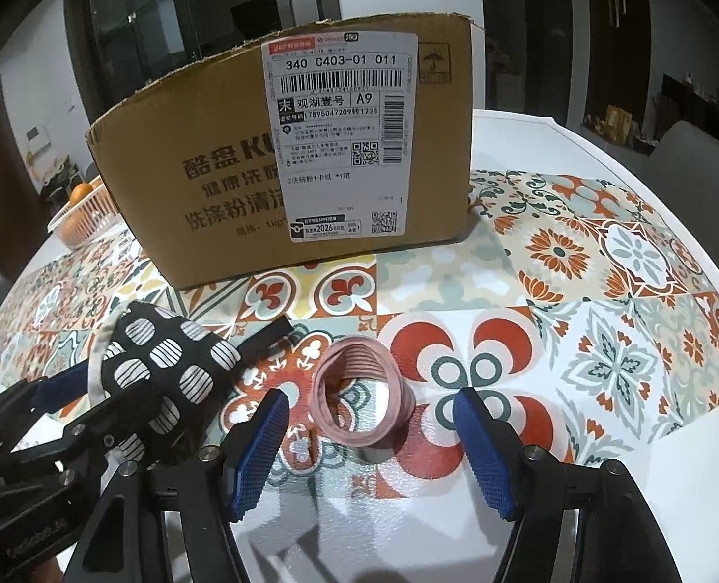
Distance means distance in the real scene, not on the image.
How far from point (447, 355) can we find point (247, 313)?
0.12m

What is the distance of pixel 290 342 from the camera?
0.17 meters

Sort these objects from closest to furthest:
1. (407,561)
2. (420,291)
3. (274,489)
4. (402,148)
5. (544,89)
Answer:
(407,561) → (274,489) → (402,148) → (420,291) → (544,89)

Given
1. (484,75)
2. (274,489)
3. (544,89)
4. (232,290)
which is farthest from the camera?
(544,89)

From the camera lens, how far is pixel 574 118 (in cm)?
169.9

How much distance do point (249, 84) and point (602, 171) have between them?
0.41 metres

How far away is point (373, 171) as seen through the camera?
16.0cm

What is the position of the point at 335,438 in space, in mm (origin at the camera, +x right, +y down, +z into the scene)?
(-10, 58, 109)

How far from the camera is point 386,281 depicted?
18.8 cm

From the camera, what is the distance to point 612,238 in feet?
0.63

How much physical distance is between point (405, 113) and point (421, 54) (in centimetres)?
3.5

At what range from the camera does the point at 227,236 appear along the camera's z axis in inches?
7.18

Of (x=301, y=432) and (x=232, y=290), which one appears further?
(x=232, y=290)

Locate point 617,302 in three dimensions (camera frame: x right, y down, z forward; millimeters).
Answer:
(171, 4, 148)

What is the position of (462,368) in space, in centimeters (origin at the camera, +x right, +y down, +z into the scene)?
(5.0, 3.7, 14.0)

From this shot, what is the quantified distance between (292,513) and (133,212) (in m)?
0.20

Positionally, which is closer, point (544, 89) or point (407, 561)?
point (407, 561)

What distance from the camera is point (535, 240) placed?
0.20 m

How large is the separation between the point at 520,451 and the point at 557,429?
0.06 metres

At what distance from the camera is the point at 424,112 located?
0.14 meters

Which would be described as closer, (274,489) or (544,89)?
(274,489)

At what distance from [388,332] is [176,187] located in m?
0.15

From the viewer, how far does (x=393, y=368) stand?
0.12m
